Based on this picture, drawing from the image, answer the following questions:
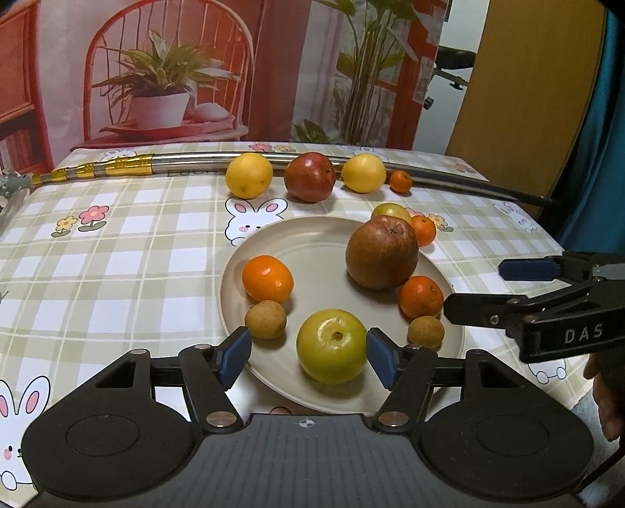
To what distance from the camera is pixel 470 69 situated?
2.398 ft

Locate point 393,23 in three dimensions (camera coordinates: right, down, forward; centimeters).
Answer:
(21.4, -58.8, 52.1)

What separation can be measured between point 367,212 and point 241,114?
1.473 ft

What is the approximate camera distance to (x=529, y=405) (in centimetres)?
5.1

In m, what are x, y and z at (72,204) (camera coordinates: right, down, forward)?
(-0.302, -0.071, 0.276)

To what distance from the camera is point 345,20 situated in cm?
50.1

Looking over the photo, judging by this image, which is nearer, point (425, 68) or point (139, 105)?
point (139, 105)

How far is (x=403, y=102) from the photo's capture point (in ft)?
2.254

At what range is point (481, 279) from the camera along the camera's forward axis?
0.289 meters

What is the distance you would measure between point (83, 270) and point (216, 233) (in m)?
0.141

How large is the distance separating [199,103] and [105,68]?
0.823ft

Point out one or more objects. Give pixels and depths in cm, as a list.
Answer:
- green apple (331,345): 14.3 cm
- beige plate (313,250): 26.3 cm
- big brown-red apple (382,252): 21.2 cm
- metal rod (188,164): 35.0 cm
- red apple (309,177): 31.0 cm
- small mandarin (400,182): 38.8 cm

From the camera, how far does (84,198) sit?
0.288 metres

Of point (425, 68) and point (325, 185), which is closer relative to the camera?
point (325, 185)

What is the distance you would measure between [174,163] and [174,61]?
33.5cm

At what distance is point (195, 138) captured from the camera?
0.609 meters

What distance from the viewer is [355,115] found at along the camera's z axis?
2.254ft

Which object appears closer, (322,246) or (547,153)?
(322,246)
